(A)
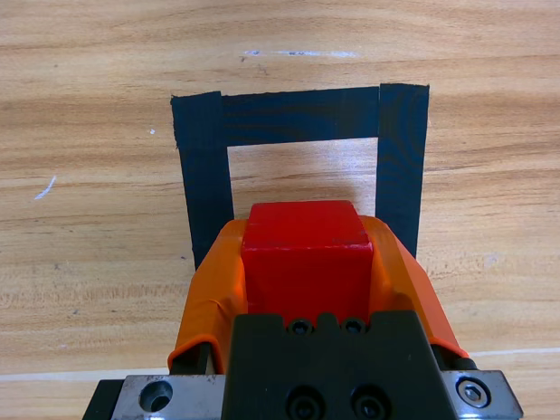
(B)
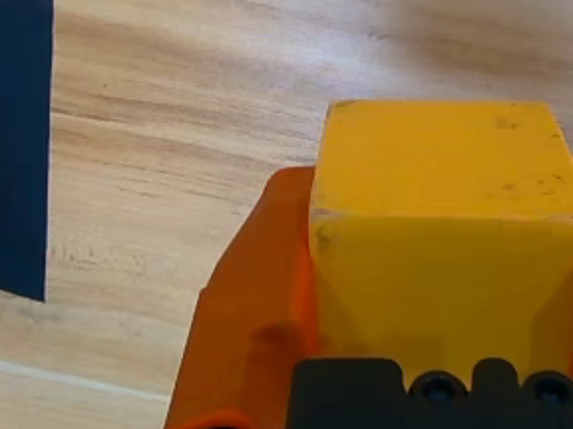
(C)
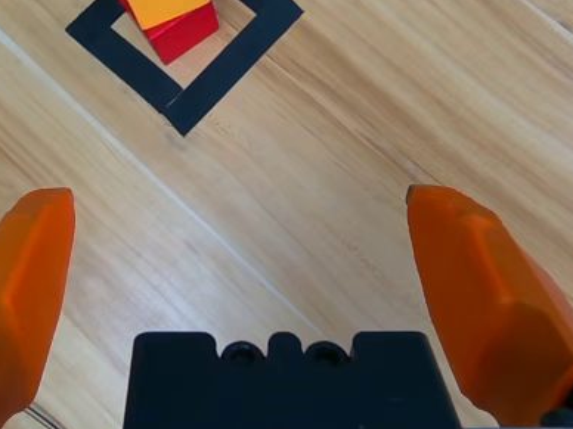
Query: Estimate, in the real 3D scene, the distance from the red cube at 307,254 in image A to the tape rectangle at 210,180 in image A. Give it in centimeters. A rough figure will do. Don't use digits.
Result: six centimetres
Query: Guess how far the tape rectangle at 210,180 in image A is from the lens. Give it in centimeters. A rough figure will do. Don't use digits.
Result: fifteen centimetres
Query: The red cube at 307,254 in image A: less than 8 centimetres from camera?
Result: nope
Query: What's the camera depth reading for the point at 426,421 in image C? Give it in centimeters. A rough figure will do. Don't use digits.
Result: eight centimetres
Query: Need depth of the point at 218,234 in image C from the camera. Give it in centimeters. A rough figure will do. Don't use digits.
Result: thirty-two centimetres
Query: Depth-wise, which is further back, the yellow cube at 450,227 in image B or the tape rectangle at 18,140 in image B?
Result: the tape rectangle
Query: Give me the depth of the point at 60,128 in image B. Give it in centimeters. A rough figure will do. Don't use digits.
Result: twenty-five centimetres
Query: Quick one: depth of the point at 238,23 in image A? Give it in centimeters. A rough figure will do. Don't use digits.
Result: thirteen centimetres
